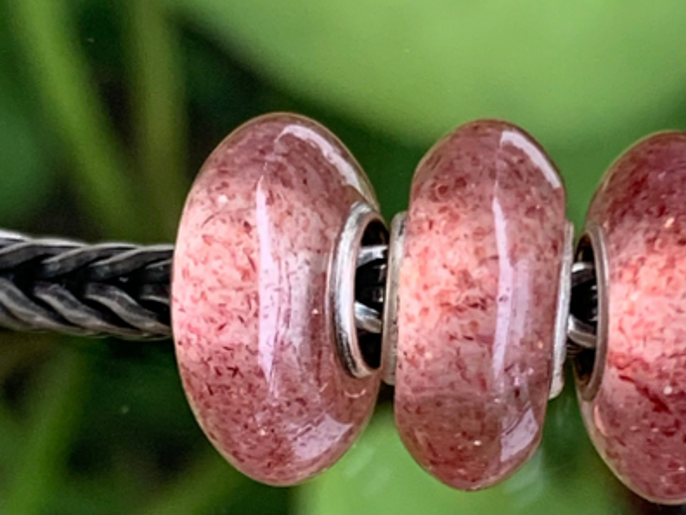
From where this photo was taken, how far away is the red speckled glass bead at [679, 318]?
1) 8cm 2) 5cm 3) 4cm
2
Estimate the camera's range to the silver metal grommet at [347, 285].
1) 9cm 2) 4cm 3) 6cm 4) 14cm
3
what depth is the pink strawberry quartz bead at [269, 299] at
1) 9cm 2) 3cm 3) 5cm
3
